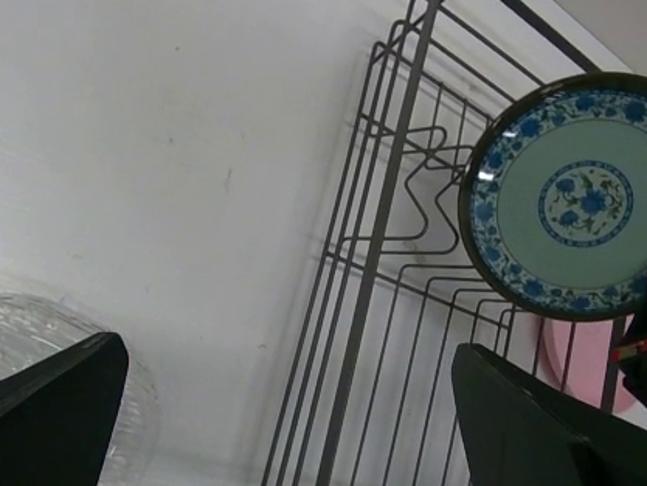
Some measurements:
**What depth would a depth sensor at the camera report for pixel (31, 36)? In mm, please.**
353 mm

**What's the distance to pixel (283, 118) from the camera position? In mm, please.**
445 mm

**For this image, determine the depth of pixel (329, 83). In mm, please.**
471 mm

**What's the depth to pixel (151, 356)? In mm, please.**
376 mm

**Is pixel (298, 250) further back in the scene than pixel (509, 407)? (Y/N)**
Y

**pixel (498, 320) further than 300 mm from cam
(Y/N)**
Y

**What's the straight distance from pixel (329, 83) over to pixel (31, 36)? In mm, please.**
209 mm

